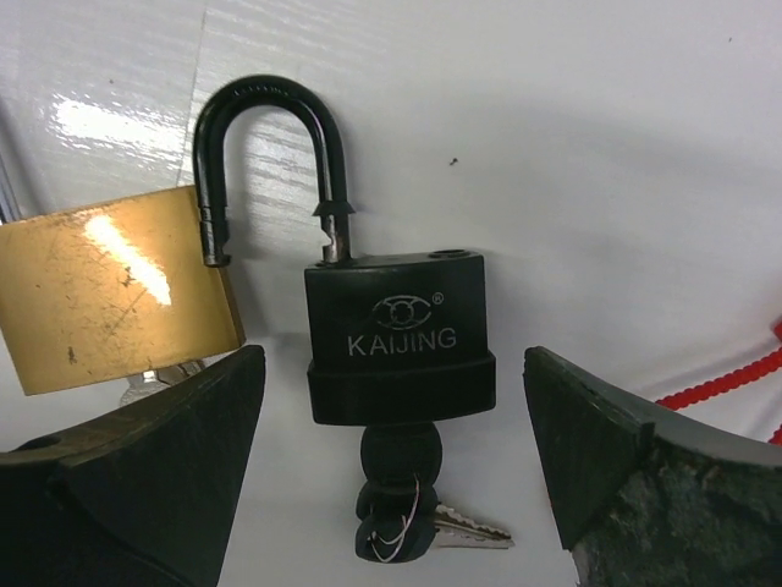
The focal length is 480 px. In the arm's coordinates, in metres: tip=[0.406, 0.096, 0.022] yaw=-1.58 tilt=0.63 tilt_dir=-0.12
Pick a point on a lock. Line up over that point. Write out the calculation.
Lock: at (403, 355)
Where the gripper would land: (393, 358)
Error right in the picture ≈ 0.002 m
Error up in the picture ≈ 0.005 m
Picture right, in the arm's axes = (cos(yaw), sin(yaw)) = (cos(-1.58), sin(-1.58)) = (-0.009, -1.000)
Picture up, in the arm's axes = (-sin(yaw), cos(yaw)) = (1.000, -0.009)
Move = error right · picture right + error up · picture up = 0.002 · (-0.009, -1.000) + 0.005 · (1.000, -0.009) = (0.005, -0.002) m
Target = tip + move = (0.406, 0.096) + (0.005, -0.002) = (0.411, 0.094) m
Distance to move = √(0.005² + (-0.002)²) = 0.005 m
Lined up already (within 0.02 m)? 0.005 < 0.02, so yes
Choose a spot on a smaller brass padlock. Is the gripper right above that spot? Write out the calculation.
Smaller brass padlock: at (110, 294)
Where the gripper would land: (393, 358)
Error right in the picture ≈ -0.081 m
Error up in the picture ≈ 0.023 m
Picture right, in the arm's axes = (cos(yaw), sin(yaw)) = (cos(-1.58), sin(-1.58)) = (-0.009, -1.000)
Picture up, in the arm's axes = (-sin(yaw), cos(yaw)) = (1.000, -0.009)
Move = error right · picture right + error up · picture up = -0.081 · (-0.009, -1.000) + 0.023 · (1.000, -0.009) = (0.024, 0.081) m
Target = tip + move = (0.406, 0.096) + (0.024, 0.081) = (0.430, 0.177) m
Distance to move = √(0.024² + 0.081²) = 0.084 m
Lined up (within 0.02 m)? 0.084 ≥ 0.02, so no
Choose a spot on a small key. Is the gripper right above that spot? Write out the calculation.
Small key: at (386, 538)
Where the gripper would land: (393, 358)
Error right in the picture ≈ -0.002 m
Error up in the picture ≈ -0.066 m
Picture right, in the arm's axes = (cos(yaw), sin(yaw)) = (cos(-1.58), sin(-1.58)) = (-0.009, -1.000)
Picture up, in the arm's axes = (-sin(yaw), cos(yaw)) = (1.000, -0.009)
Move = error right · picture right + error up · picture up = -0.002 · (-0.009, -1.000) + (-0.066) · (1.000, -0.009) = (-0.066, 0.003) m
Target = tip + move = (0.406, 0.096) + (-0.066, 0.003) = (0.340, 0.099) m
Distance to move = √((-0.066)² + 0.003²) = 0.066 m
Lined up (within 0.02 m)? 0.066 ≥ 0.02, so no
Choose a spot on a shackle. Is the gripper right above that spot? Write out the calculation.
Shackle: at (242, 94)
Where the gripper would land: (393, 358)
Error right in the picture ≈ -0.041 m
Error up in the picture ≈ 0.077 m
Picture right, in the arm's axes = (cos(yaw), sin(yaw)) = (cos(-1.58), sin(-1.58)) = (-0.009, -1.000)
Picture up, in the arm's axes = (-sin(yaw), cos(yaw)) = (1.000, -0.009)
Move = error right · picture right + error up · picture up = -0.041 · (-0.009, -1.000) + 0.077 · (1.000, -0.009) = (0.077, 0.040) m
Target = tip + move = (0.406, 0.096) + (0.077, 0.040) = (0.483, 0.136) m
Distance to move = √(0.077² + 0.040²) = 0.087 m
Lined up (within 0.02 m)? 0.087 ≥ 0.02, so no
